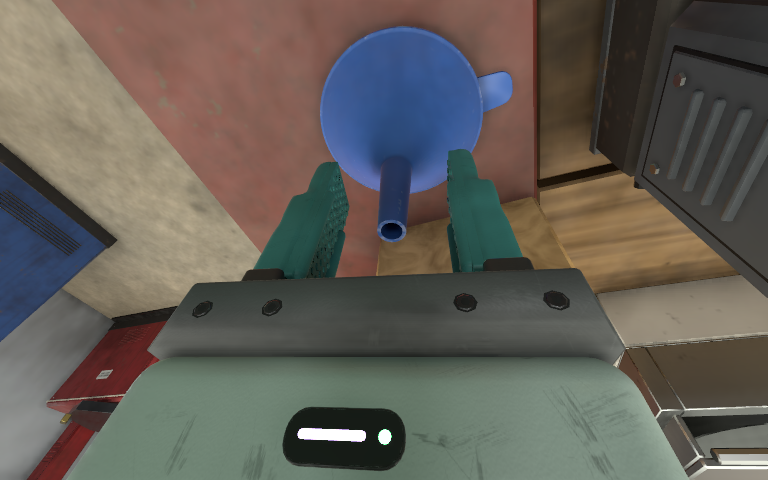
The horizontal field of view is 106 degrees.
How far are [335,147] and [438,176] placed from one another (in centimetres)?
7.7

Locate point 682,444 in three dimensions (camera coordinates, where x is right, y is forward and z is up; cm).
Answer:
(29.0, 28.5, -19.9)

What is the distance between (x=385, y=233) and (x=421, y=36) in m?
0.13

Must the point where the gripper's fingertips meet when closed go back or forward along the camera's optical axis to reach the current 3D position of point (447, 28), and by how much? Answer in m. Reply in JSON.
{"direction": "forward", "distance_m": 0.026}

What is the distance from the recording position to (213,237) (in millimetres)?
1618

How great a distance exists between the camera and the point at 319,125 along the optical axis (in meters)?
0.22

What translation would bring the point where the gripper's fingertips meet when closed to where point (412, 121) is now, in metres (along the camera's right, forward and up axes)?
(0.010, 0.010, 0.034)

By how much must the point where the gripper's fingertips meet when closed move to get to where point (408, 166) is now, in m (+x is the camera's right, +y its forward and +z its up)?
(0.007, 0.002, 0.008)

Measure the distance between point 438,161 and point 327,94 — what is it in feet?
0.29

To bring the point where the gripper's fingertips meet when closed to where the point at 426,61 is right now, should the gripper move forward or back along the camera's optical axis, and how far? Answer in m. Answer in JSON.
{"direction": "forward", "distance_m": 0.019}

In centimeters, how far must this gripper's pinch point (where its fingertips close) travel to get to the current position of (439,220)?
12.5

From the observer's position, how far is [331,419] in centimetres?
4.7

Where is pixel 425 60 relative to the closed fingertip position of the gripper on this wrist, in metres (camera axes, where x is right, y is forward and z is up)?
(0.018, 0.019, 0.073)

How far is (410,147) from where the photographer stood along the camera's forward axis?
15.7 centimetres

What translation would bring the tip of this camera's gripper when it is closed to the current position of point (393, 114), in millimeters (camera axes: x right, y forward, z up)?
(0, 10, 38)

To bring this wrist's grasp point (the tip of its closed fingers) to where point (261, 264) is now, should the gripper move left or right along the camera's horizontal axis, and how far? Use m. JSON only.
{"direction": "left", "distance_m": 0.045}

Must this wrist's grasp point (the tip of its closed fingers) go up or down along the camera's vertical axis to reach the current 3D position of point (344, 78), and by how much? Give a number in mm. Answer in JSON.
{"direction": "up", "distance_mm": 70}

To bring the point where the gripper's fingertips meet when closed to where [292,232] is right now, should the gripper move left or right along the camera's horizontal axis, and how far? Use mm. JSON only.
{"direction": "left", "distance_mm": 38}

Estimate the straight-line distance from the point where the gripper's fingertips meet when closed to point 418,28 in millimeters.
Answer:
98

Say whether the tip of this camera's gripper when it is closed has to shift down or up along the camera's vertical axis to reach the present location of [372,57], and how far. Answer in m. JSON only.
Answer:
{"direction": "up", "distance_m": 0.077}
